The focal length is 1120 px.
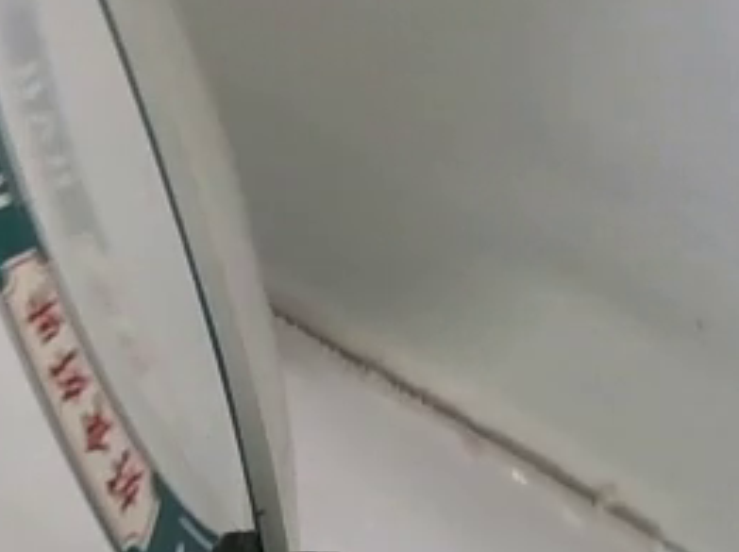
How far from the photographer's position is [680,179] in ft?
0.748

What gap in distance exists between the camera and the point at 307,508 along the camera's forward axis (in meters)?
0.346

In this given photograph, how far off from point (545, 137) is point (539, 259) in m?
0.030

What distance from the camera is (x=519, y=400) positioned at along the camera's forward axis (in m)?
0.281

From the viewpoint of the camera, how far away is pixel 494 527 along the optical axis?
30.9cm

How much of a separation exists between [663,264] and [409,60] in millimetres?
69

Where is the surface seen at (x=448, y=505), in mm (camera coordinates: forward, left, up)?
(313, -22, -65)

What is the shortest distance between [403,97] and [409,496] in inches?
4.88

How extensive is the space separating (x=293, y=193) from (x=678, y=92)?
9.7 cm

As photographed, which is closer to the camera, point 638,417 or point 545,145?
point 545,145

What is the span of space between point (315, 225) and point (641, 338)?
83 mm

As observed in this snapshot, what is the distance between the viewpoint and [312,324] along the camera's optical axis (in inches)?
11.86

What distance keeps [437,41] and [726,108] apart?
0.059 m

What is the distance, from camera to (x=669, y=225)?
0.770 ft

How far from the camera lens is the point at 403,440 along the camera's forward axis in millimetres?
306

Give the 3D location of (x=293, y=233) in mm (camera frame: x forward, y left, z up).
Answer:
(285, 20, 10)

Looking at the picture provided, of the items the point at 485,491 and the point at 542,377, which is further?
the point at 485,491

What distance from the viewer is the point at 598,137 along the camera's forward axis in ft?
0.761

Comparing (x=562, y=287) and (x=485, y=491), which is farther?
(x=485, y=491)

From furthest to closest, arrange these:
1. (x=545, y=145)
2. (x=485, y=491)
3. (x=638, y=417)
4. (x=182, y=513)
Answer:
(x=485, y=491), (x=638, y=417), (x=545, y=145), (x=182, y=513)

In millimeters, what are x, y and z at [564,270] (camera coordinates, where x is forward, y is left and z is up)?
(253, -43, 1)

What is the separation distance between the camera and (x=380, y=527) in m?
0.333

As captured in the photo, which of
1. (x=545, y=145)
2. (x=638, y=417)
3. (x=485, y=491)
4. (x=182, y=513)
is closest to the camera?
(x=182, y=513)
